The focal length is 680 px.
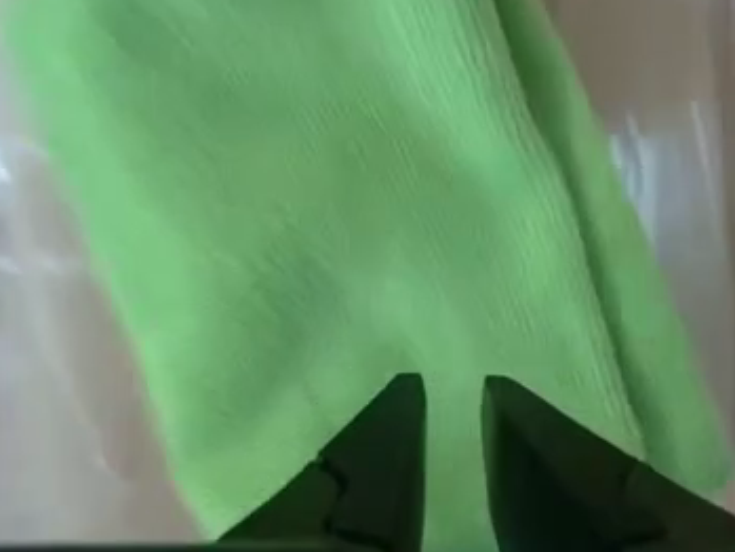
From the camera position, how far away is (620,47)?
150mm

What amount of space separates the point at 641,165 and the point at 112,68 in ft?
0.38

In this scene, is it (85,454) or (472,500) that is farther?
(85,454)

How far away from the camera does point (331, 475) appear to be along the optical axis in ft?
0.23

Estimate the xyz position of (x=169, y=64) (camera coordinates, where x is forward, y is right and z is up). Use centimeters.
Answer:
(14.2, -4.0, 4.3)

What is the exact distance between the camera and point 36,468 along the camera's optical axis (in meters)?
0.17

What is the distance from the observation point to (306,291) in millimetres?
140

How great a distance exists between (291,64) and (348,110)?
0.59 inches

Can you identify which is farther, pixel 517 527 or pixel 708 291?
pixel 708 291

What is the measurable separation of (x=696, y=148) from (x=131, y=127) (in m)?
0.12

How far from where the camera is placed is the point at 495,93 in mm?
133

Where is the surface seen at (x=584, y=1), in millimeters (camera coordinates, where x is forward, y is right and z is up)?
(150, 48, 61)

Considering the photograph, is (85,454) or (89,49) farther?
(85,454)

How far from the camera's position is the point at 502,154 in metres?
0.14

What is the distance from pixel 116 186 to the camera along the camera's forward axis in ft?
0.47

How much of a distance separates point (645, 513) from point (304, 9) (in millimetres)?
112

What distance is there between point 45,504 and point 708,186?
175 millimetres

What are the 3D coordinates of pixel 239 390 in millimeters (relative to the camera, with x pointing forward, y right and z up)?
(139, -26, -23)

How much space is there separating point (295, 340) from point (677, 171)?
9.3 cm

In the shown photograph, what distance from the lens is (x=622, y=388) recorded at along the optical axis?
142 millimetres

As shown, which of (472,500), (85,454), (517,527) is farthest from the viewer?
(85,454)

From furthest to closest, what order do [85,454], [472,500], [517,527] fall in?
[85,454] > [472,500] > [517,527]

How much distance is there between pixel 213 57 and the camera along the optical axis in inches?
5.54
